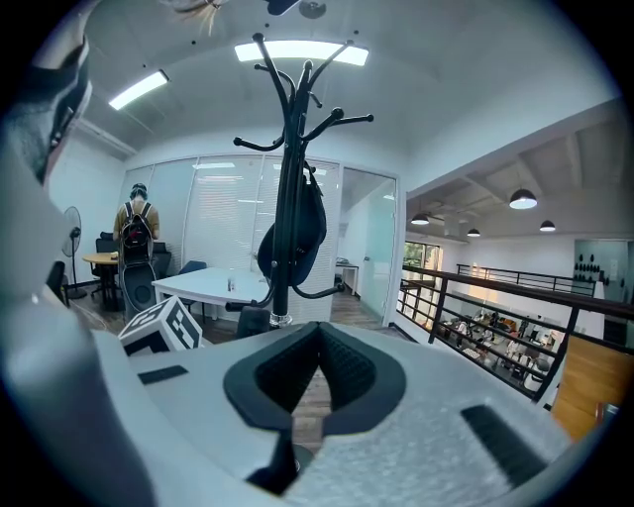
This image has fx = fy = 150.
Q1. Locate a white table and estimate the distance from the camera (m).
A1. (213, 284), 1.1 metres

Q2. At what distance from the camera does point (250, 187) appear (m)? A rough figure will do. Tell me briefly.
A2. The depth of point (250, 187) is 1.8 metres.

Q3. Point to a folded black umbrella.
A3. The camera can't see the folded black umbrella from here.

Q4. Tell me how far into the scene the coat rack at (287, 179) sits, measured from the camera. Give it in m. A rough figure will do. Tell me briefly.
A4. The distance between the lens and the coat rack at (287, 179) is 0.3 metres.

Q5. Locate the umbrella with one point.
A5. I don't see any umbrella in this image.

